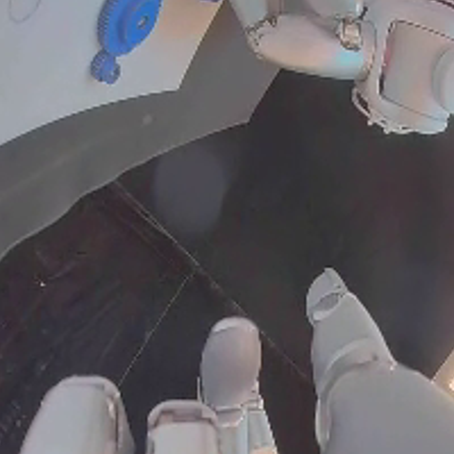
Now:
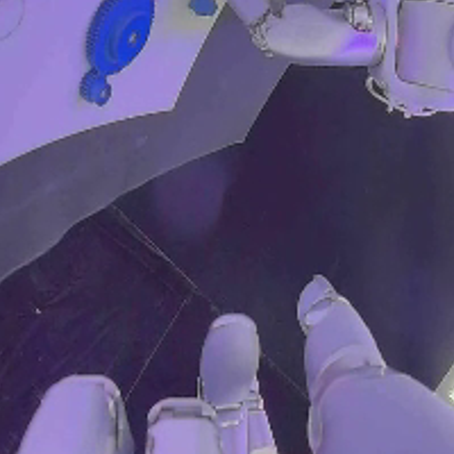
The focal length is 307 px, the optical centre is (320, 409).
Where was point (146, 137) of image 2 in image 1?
[152, 116]
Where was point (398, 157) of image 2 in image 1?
[401, 144]
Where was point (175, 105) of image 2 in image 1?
[180, 86]
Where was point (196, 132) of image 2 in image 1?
[200, 113]
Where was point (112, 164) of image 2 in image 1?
[119, 141]
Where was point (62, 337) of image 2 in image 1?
[65, 310]
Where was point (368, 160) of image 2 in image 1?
[372, 145]
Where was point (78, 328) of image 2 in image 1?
[81, 301]
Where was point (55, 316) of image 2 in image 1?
[59, 290]
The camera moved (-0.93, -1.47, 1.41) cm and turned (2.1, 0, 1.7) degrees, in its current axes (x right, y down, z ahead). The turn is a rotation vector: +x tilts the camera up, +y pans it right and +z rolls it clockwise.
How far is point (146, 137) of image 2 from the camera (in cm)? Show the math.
Match in image 1: (152, 116)
Lens distortion: too large to triangulate
Depth ≈ 28.8 cm
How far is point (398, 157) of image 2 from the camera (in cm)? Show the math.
Match in image 1: (401, 144)
Lens distortion: too large to triangulate
Depth ≈ 93.7 cm
